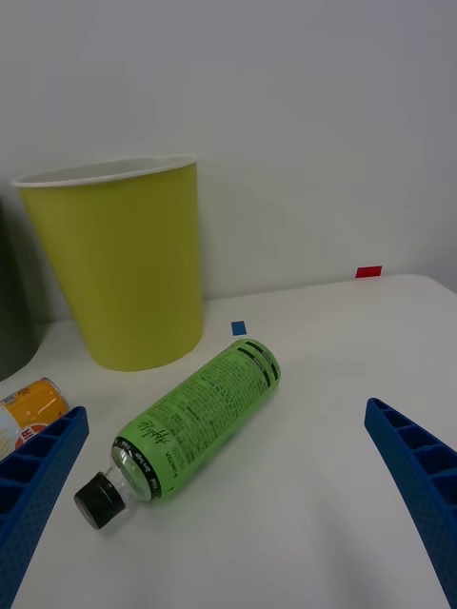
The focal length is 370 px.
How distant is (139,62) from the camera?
452 mm

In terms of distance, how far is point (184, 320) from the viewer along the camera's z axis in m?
0.462

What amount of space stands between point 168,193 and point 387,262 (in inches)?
16.74

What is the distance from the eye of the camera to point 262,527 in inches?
10.59

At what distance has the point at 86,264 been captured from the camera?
38.3 cm

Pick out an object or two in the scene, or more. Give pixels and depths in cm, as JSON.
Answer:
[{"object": "light green bin", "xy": [125, 261], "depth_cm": 38.4}, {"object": "green bottle", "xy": [189, 417], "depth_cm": 29.5}]

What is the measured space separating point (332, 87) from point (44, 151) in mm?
391

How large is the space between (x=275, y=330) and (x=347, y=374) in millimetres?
127

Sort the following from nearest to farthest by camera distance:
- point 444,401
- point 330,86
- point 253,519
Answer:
point 253,519 < point 444,401 < point 330,86

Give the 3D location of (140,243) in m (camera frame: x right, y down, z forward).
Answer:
(-0.088, -0.063, 0.380)

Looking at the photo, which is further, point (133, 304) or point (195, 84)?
point (195, 84)

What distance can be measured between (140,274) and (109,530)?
0.235m

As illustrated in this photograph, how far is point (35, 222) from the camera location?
1.260 ft

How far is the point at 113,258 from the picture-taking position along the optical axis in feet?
1.247

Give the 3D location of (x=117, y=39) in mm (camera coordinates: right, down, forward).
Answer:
(-130, -316, 439)

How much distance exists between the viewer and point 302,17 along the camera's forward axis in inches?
17.85

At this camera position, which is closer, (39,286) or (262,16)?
(262,16)

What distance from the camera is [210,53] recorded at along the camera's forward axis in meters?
0.458
